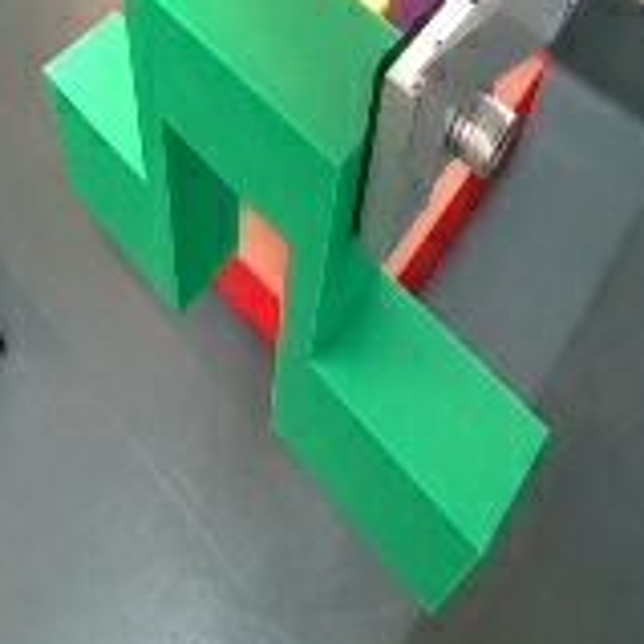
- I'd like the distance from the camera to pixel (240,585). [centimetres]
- About 36.0 centimetres
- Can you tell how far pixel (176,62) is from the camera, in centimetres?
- About 13.9 centimetres
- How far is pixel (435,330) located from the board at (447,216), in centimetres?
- About 24.1 centimetres
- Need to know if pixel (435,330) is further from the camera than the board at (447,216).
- No
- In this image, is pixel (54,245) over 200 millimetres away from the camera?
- Yes
